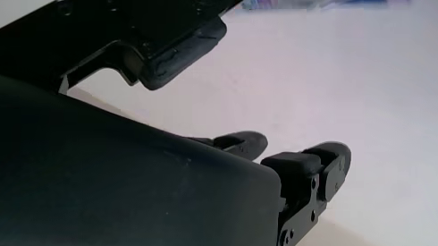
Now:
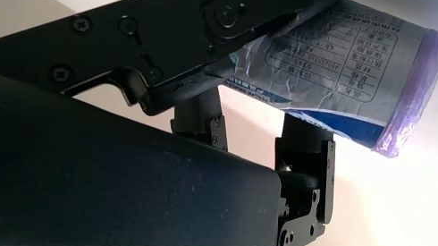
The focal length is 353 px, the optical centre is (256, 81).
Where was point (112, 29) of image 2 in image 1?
on the gripper
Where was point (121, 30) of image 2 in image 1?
on the gripper
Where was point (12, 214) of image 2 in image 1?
on the gripper
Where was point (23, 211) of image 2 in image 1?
on the gripper
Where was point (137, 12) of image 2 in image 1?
on the gripper
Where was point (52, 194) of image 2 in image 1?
on the gripper
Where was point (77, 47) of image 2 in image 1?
on the gripper
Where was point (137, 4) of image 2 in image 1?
on the gripper
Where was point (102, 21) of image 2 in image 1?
on the gripper
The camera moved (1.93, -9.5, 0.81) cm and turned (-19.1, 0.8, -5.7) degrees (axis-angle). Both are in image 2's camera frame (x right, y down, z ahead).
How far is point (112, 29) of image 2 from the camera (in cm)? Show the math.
Match in image 1: it moves with the camera, so can't triangulate
Depth by eye ≈ 7.4 cm
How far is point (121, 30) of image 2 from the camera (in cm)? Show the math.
Match in image 1: it moves with the camera, so can't triangulate
Depth by eye ≈ 7.5 cm
